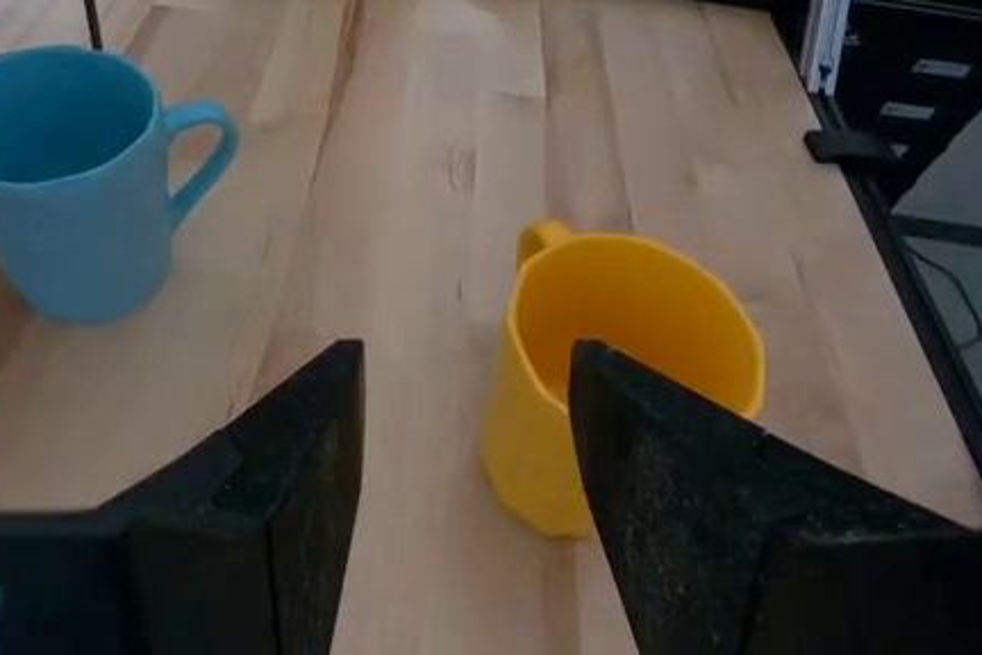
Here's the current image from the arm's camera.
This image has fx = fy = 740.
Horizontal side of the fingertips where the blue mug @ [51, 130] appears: left
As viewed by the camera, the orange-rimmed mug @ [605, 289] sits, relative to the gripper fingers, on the right.
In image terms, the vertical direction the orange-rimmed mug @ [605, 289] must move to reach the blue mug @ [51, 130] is up.
